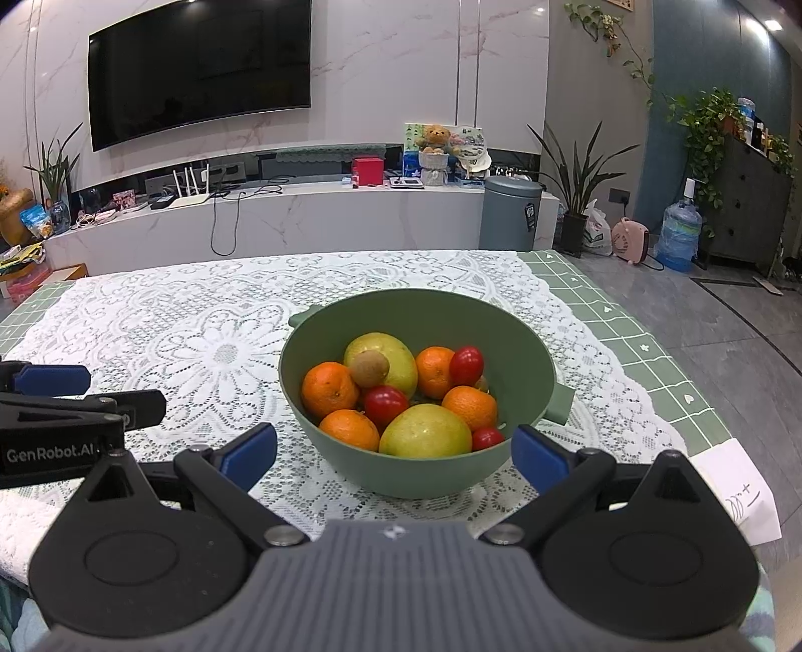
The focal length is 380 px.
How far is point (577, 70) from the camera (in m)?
1.481
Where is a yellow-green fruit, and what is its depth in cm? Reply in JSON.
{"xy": [424, 431], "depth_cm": 23.3}
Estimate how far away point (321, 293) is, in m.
0.513
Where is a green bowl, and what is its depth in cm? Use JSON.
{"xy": [424, 318], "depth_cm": 34.8}
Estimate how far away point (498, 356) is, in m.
0.321
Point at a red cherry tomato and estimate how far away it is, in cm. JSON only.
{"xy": [466, 367], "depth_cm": 29.8}
